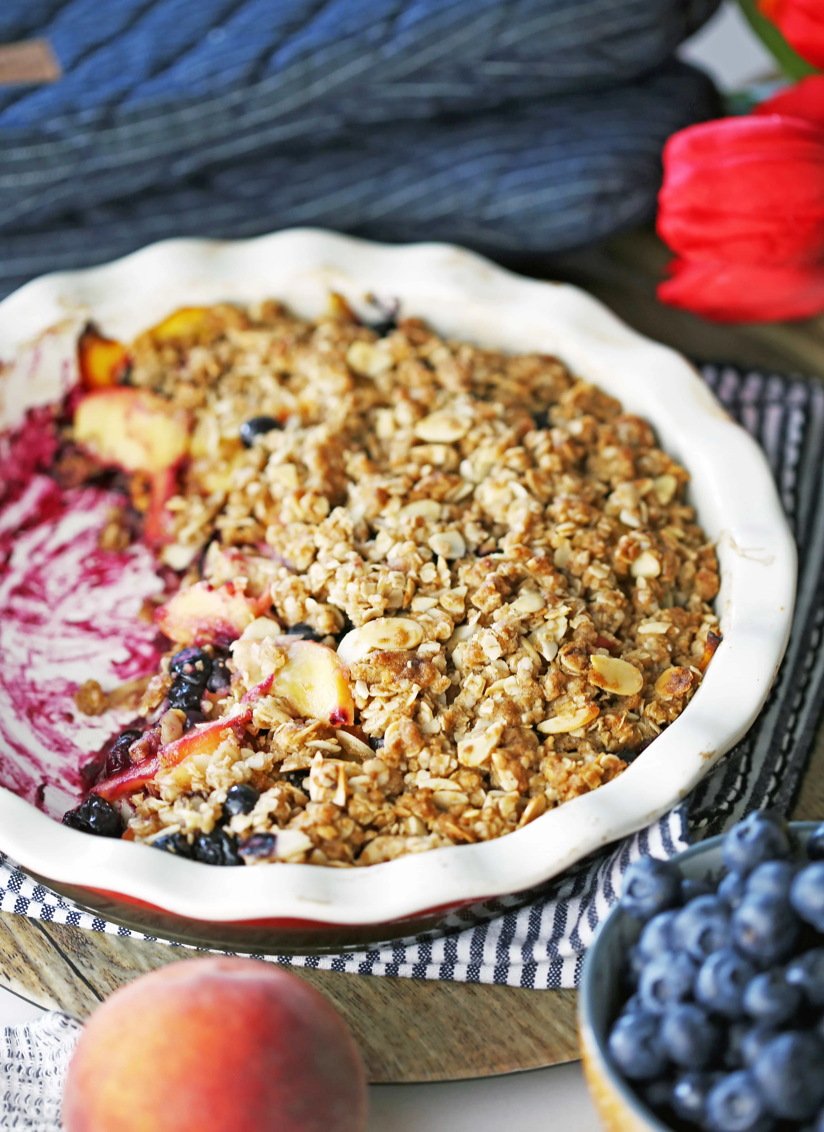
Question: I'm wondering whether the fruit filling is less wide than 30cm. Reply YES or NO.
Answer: YES

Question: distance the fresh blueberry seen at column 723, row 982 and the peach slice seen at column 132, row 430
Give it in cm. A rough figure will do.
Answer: Approximately 27cm

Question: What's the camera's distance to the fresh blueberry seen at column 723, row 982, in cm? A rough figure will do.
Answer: Approximately 35cm

